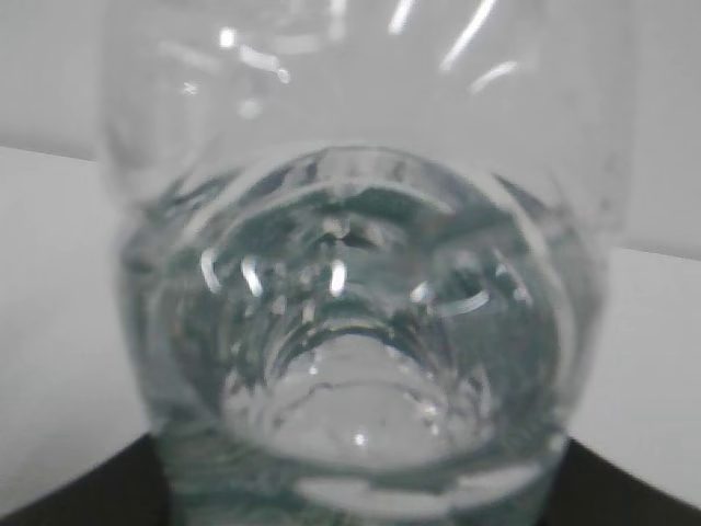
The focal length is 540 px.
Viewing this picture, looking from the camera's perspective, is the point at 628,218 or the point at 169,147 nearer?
the point at 169,147

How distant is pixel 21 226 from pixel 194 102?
0.225 m

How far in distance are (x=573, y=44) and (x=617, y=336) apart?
198 mm

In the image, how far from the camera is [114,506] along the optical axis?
2.43 inches

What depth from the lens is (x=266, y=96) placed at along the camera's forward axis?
381mm

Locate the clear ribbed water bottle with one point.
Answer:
(355,318)

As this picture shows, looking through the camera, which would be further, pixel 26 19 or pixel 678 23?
pixel 26 19

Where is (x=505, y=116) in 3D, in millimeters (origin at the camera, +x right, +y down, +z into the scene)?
(103, -86, 366)

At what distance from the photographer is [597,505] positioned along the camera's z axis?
0.061 m

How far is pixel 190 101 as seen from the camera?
390 mm

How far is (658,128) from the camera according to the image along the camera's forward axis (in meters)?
0.431

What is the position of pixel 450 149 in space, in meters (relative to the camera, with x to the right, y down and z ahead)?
(0.070, -0.067, 0.383)

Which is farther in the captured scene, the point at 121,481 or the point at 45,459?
the point at 45,459

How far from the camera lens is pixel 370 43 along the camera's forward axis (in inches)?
13.88

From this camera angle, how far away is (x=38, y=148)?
0.630 meters

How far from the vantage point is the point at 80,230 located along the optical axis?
48.3cm

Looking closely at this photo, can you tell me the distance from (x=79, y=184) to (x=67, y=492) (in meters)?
0.565

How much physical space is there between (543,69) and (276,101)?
0.180m
